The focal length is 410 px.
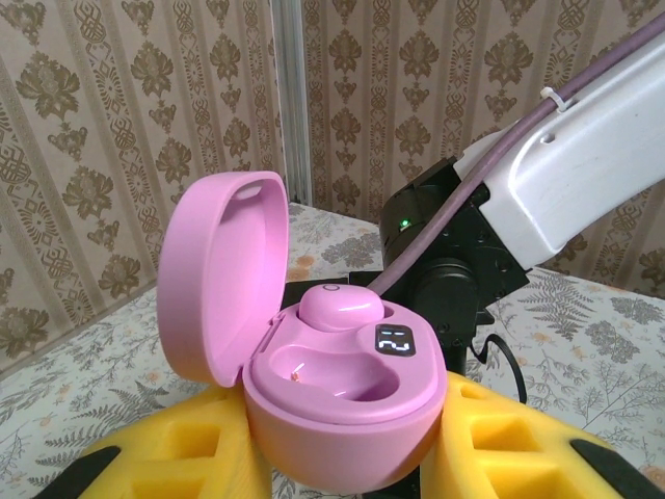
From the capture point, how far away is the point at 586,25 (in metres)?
0.528

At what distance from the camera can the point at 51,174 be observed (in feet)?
1.633

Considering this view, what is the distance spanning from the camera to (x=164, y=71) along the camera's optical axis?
0.589 metres

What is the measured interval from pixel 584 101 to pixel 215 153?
62.9 cm

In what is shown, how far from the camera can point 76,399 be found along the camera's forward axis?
447mm

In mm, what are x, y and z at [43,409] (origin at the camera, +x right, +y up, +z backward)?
(-320, -173, -437)

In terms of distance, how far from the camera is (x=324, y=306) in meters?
0.094

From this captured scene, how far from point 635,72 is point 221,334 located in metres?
0.199

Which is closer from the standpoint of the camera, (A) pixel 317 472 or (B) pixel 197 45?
(A) pixel 317 472

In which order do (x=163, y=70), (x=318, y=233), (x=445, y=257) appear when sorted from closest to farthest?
(x=445, y=257), (x=163, y=70), (x=318, y=233)

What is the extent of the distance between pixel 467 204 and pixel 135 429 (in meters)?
0.165

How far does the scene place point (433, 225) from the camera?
19.0 centimetres

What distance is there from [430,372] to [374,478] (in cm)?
2.1

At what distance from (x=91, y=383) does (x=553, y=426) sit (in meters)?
0.527

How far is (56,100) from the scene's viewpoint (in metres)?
0.482

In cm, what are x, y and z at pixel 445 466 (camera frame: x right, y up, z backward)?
(1.7, -3.4, -6.3)

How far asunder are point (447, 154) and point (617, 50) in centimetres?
53.7

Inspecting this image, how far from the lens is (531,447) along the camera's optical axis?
0.065 m

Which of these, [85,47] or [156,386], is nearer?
[156,386]

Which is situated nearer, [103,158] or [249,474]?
[249,474]

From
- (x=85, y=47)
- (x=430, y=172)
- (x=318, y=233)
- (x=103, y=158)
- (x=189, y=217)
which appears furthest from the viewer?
(x=318, y=233)

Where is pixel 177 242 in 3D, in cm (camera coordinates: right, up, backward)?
(-2.5, 0.1, -6.5)

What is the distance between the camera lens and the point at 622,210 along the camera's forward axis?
59.9 cm
